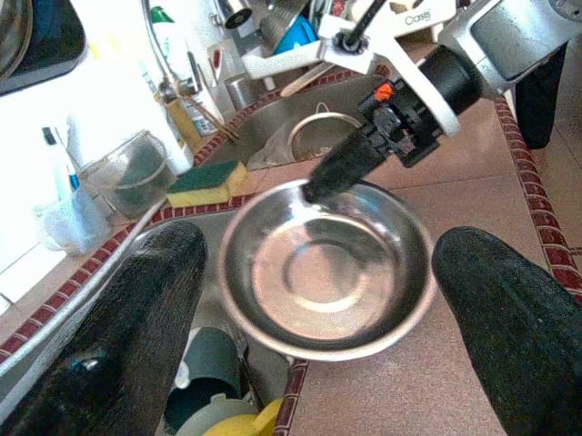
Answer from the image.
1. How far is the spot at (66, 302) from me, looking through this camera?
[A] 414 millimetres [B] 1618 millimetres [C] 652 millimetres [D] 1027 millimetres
A
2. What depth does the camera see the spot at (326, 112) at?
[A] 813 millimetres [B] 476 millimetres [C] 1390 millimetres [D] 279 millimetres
A
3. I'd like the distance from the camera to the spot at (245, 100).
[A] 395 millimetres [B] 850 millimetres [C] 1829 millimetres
B
